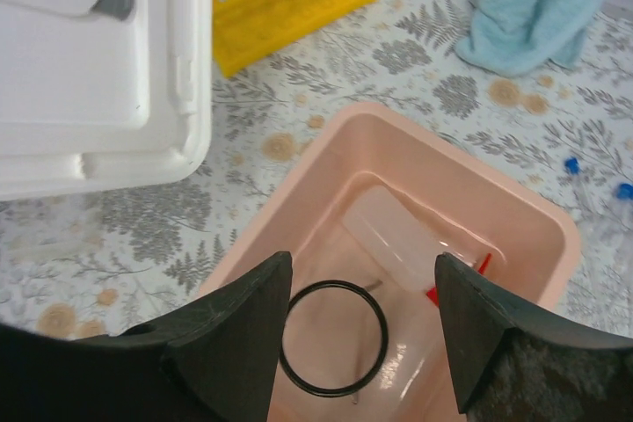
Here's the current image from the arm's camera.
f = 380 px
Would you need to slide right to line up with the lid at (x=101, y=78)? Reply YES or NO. NO.
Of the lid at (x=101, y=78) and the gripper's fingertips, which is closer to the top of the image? The lid at (x=101, y=78).
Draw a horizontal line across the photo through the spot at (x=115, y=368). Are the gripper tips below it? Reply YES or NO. NO.
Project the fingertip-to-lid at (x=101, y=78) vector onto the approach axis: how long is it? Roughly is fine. 0.12 m.
